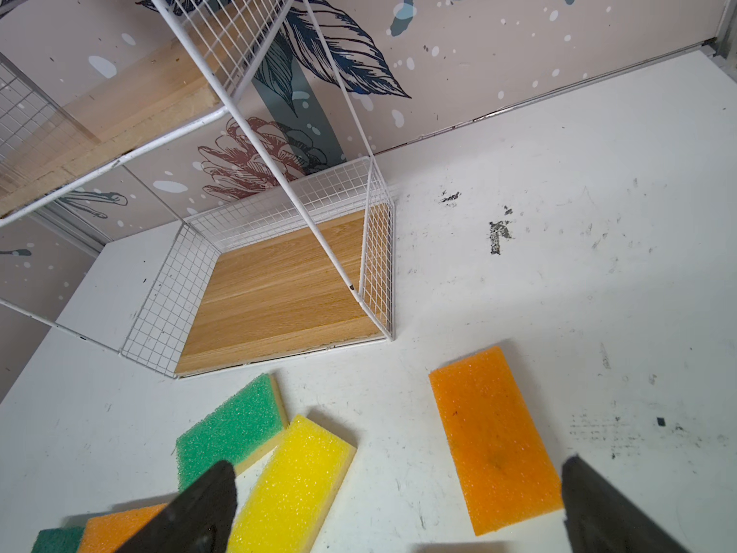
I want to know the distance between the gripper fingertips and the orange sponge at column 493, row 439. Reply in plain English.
Straight-line range from the fingertips to the orange sponge at column 493, row 439: 183 millimetres.
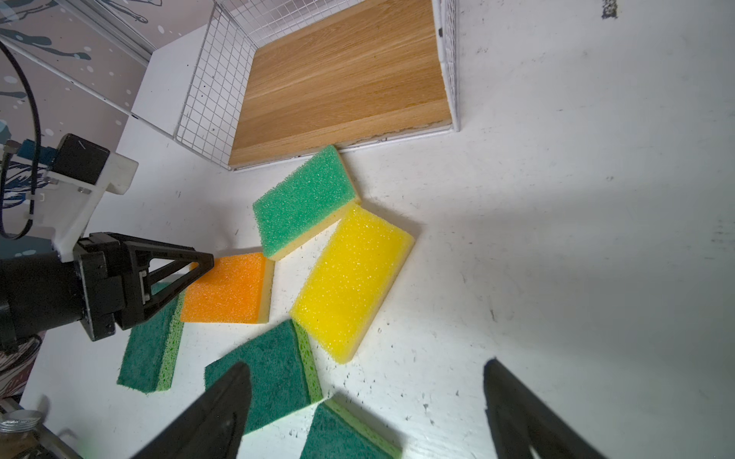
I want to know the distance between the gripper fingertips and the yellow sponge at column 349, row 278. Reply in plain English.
Straight-line range from the fingertips to the yellow sponge at column 349, row 278: 131 millimetres.
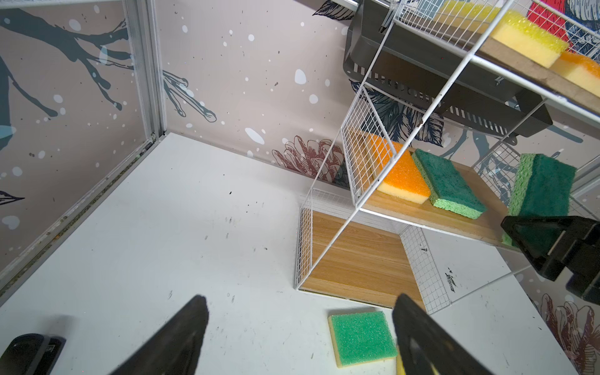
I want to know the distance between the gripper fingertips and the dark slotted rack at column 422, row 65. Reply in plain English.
Straight-line range from the fingertips to the dark slotted rack at column 422, row 65: 390 millimetres.
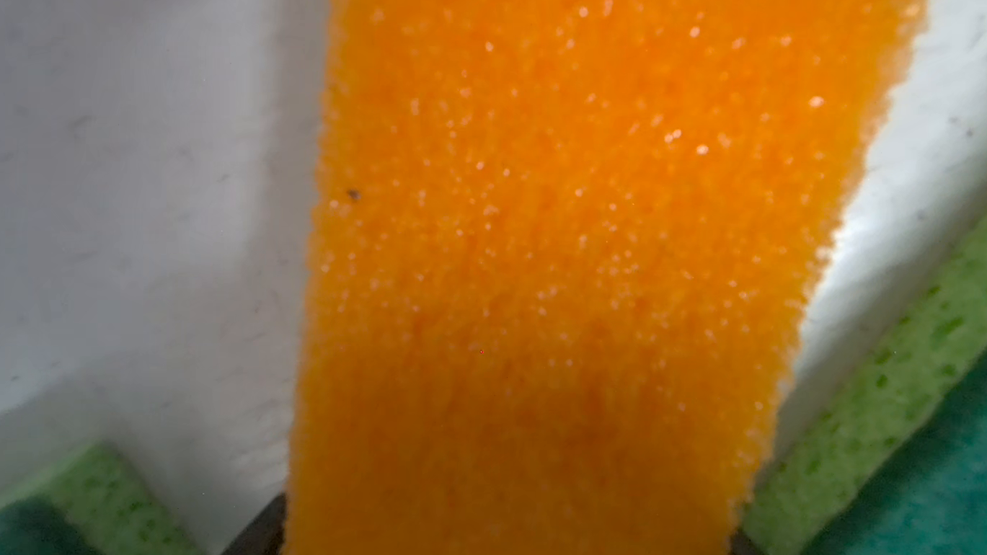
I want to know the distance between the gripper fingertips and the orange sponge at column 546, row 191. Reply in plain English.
Straight-line range from the fingertips to the orange sponge at column 546, row 191: 66 millimetres.
